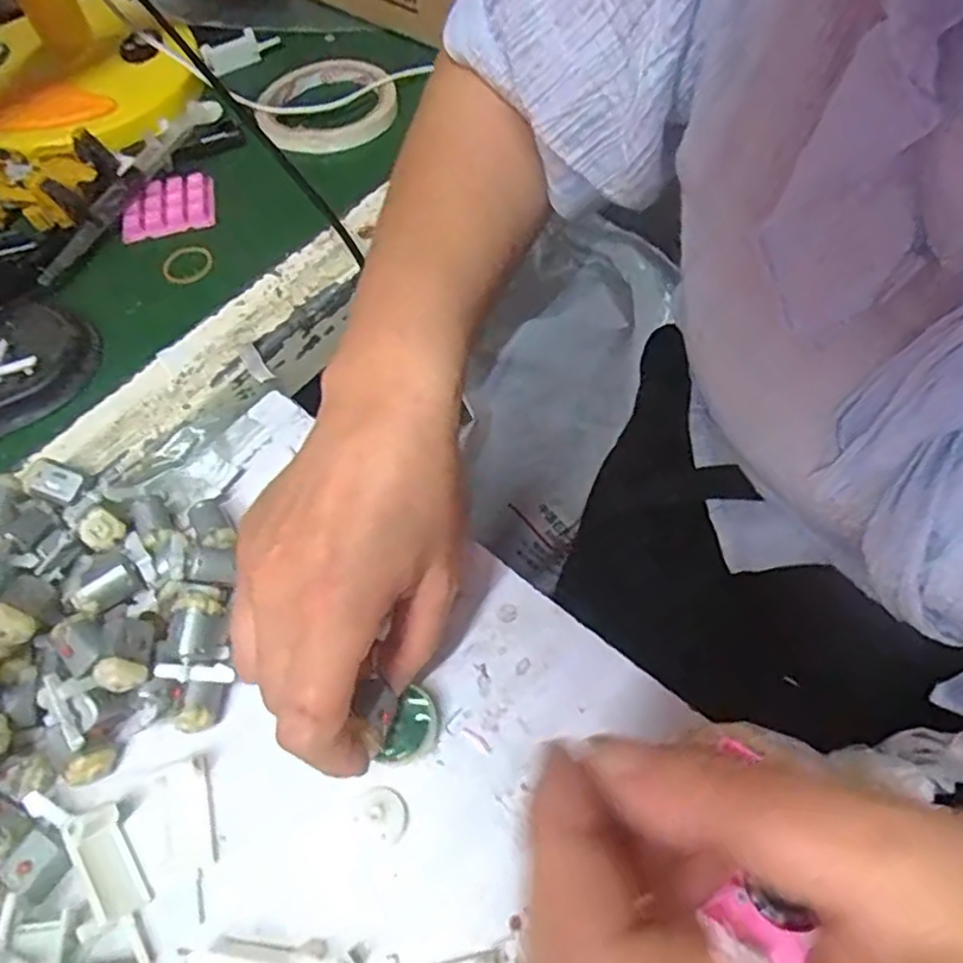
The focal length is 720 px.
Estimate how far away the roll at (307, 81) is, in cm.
51.6
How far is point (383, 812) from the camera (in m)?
0.283
